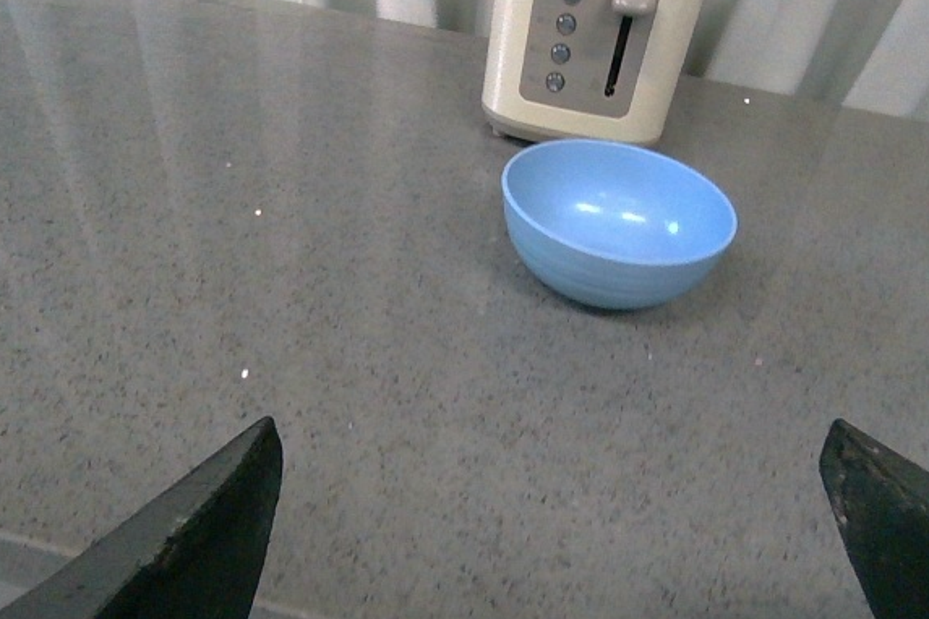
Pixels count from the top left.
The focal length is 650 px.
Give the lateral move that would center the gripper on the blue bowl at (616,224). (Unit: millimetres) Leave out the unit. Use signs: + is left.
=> -79
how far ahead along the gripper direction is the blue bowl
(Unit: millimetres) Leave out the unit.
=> 318
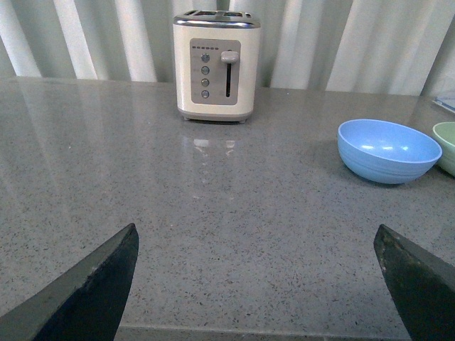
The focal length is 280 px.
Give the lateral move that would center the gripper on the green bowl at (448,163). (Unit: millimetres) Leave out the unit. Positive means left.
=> -316
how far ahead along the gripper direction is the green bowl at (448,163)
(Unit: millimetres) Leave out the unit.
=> 287
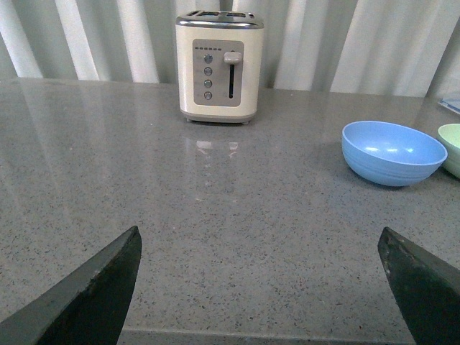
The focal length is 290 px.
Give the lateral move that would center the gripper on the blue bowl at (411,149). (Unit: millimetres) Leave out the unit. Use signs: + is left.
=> -267
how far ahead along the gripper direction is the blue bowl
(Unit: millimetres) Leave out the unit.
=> 316
